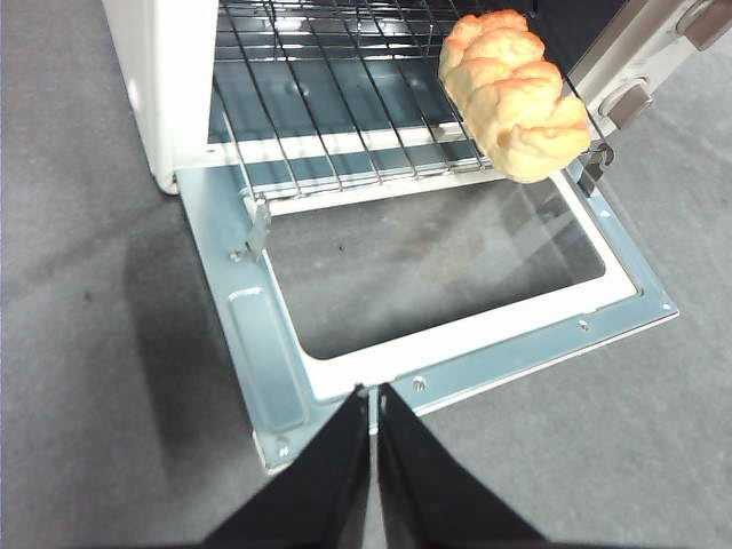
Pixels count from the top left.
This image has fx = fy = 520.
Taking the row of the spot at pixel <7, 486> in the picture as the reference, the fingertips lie above it.
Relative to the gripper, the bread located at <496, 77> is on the right.
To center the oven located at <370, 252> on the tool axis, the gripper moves 0.3 centimetres to the left and 3.7 centimetres down.
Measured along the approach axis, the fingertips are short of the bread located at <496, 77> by 20.7 centimetres.
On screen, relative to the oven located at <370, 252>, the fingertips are lower.
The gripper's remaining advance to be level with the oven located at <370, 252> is 22.0 centimetres.
